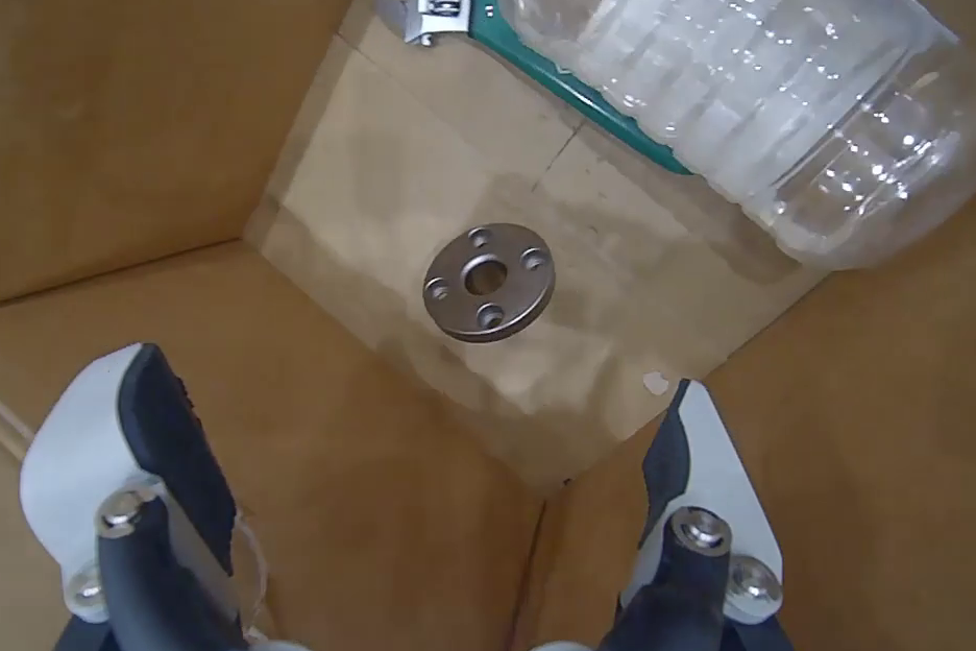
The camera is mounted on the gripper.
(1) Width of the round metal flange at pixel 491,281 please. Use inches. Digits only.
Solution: 2.5
